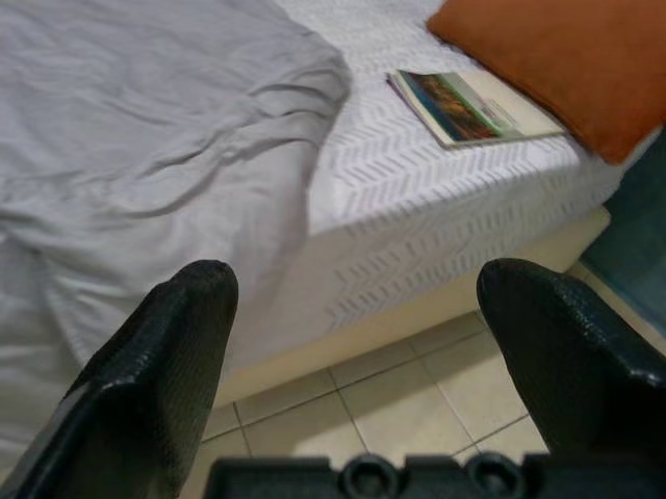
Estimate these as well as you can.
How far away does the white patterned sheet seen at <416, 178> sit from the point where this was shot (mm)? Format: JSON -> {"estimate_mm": 541}
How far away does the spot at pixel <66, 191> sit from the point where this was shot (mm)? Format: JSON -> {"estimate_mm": 411}
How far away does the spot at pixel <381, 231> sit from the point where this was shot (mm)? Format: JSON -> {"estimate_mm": 509}
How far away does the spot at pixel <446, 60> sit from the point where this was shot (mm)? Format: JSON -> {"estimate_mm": 787}
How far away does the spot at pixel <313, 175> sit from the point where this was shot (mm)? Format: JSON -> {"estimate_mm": 500}
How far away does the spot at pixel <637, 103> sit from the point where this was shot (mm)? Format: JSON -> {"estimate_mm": 576}
